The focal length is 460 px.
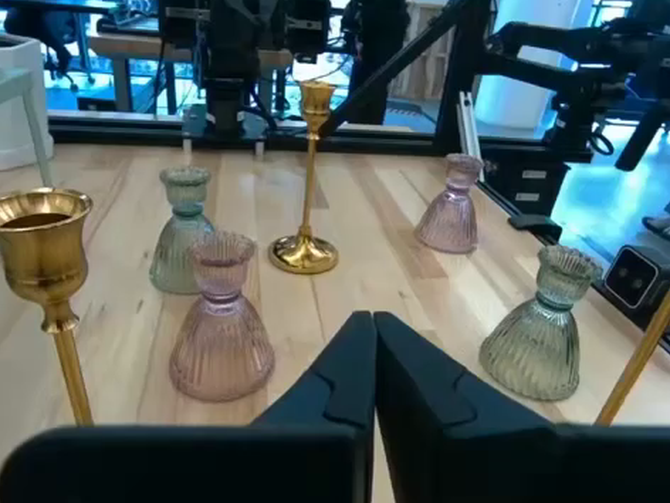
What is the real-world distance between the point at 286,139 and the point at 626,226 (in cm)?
272.8

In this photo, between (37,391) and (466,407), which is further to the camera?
(37,391)

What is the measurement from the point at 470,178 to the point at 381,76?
303mm

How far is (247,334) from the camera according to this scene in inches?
11.68

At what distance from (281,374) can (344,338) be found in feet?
0.80

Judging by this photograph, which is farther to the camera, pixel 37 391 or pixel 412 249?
pixel 412 249

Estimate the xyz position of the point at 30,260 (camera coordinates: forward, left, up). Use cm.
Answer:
(14.0, 9.4, -0.3)

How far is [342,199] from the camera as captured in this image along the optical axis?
595 millimetres

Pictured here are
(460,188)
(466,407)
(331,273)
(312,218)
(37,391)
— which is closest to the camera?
(466,407)

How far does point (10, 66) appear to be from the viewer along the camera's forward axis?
1.728ft

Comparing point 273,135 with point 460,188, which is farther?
point 273,135

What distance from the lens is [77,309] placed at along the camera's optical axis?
35.5 cm

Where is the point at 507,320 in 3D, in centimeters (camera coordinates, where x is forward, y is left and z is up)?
(34.6, -13.0, -5.2)

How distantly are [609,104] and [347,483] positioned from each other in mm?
926

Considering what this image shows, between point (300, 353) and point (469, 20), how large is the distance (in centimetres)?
59.0

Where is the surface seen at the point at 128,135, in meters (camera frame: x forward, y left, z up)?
(0.696, 0.314, 0.176)

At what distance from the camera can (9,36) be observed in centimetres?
56.3

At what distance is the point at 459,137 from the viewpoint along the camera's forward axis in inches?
30.10

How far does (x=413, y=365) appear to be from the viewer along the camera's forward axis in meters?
0.08

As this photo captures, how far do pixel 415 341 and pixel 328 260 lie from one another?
357mm

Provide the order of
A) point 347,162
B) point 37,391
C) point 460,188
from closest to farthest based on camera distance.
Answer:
point 37,391, point 460,188, point 347,162

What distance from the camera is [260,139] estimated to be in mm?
716

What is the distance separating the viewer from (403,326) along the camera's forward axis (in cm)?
9.6
